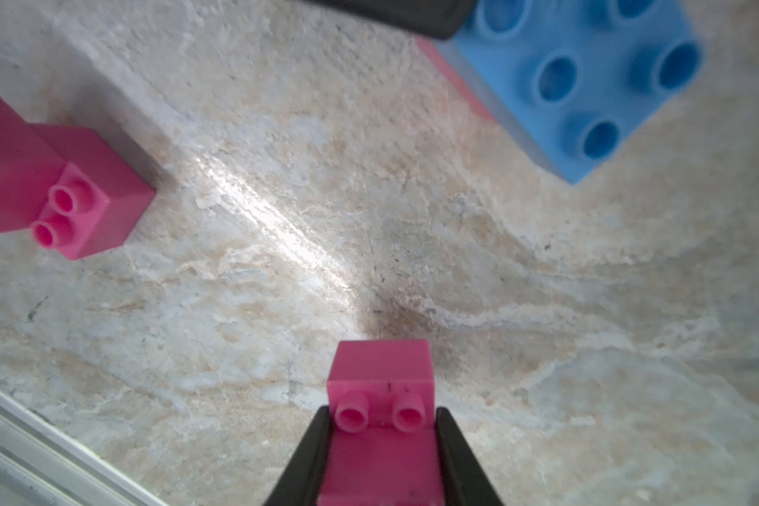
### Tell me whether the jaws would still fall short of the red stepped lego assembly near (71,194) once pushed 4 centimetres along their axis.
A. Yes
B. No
B. No

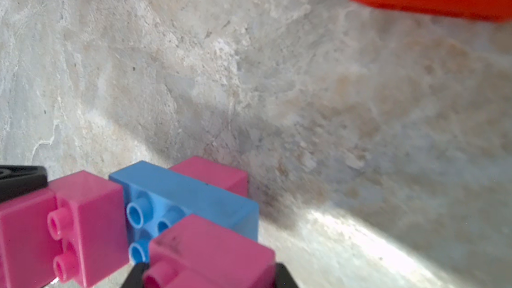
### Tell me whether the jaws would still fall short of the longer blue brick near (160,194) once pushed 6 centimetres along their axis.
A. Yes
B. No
B. No

